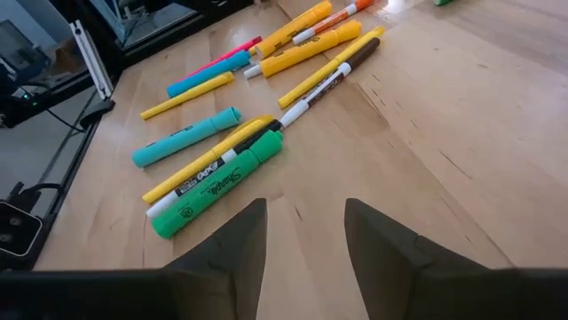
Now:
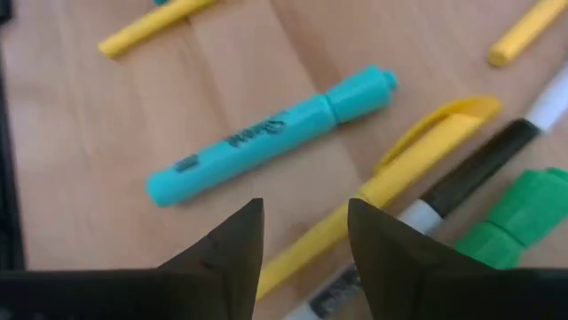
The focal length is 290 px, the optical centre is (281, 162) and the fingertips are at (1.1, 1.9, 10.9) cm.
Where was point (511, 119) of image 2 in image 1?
[273, 119]
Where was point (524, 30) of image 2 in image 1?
[288, 94]
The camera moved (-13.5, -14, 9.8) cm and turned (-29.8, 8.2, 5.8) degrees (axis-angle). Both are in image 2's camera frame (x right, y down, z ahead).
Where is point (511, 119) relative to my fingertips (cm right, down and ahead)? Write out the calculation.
In image 1: (273, 119)
Lens distortion: small
Corrected for the turn = (273, 119) rotated by (29.8, -8.2, -5.8) degrees = (208, -65)
Shift in x = 208 - 511 = -303 px
Pixels from centre = 208 - 281 = -73 px
Depth = (focal length · move right - pixels from centre · move ahead) / shift = (290 · (-13.5) - (-73) · 9.8) / (-303) = (-3915 - (-715.4)) / (-303) = -3199.6 / (-303) = 10.6 cm
Right of the camera = (x - centre x) · depth / focal length = (511 - 281) · 10.6 / 290 = 8.4 cm
Down from the camera = (y - centre y) · depth / focal length = (119 - 162) · 10.6 / 290 = -1.6 cm
From the fingertips = (right, down, depth) - fingertips = (8.4, -1.6, 10.6) - (1.1, 1.9, 10.9) = (7.3, -3.5, -0.3) cm
If I closed now, would that point be between the fingertips? no
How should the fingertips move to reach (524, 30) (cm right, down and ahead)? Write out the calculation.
In image 1: (288, 94)
Lens distortion: small
Corrected for the turn = (288, 94) rotated by (29.8, -8.2, -5.8) degrees = (222, -108)
Shift in x = 222 - 524 = -302 px
Pixels from centre = 222 - 281 = -59 px
Depth = (focal length · move right - pixels from centre · move ahead) / shift = (290 · (-13.5) - (-59) · 9.8) / (-302) = (-3915 - (-578.2)) / (-302) = -3336.8 / (-302) = 11.0 cm
Right of the camera = (x - centre x) · depth / focal length = (524 - 281) · 11.0 / 290 = 9.2 cm
Down from the camera = (y - centre y) · depth / focal length = (30 - 162) · 11.0 / 290 = -5.0 cm
From the fingertips = (right, down, depth) - fingertips = (9.2, -5.0, 11.0) - (1.1, 1.9, 10.9) = (8.1, -6.9, 0.1) cm
If I closed now, would that point be between the fingertips? no
